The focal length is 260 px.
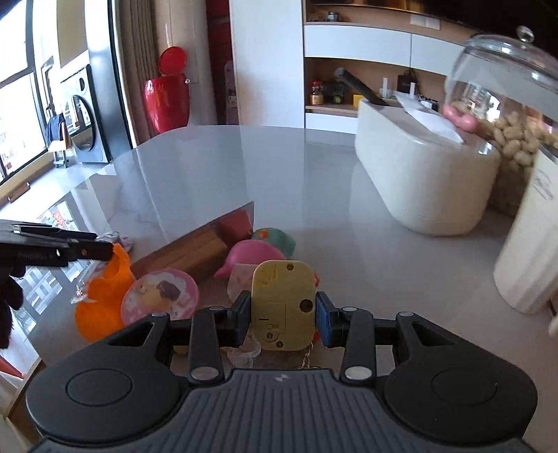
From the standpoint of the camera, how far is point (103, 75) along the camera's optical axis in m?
1.272

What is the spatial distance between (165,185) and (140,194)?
0.139ft

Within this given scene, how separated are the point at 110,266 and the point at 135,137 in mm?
1677

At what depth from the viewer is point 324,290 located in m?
0.204

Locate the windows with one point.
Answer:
(20, 114)

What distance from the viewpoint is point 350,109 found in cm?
133.3

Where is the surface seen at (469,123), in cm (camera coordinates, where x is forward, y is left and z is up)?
(22.7, -21.8, 13.0)

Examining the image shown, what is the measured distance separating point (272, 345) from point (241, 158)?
1.191 feet

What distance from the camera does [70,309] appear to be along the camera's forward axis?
18.5 cm

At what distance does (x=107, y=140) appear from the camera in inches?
64.86

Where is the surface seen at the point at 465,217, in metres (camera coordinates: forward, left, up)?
(0.218, -0.185, 0.018)

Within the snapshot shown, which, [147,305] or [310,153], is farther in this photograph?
[310,153]

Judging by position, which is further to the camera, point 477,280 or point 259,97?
point 259,97

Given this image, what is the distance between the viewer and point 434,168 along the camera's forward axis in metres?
0.201

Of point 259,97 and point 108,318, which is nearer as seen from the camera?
point 108,318

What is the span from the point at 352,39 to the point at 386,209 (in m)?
1.346

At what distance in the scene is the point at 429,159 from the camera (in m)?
0.201

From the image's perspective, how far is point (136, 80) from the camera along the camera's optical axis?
4.249 ft
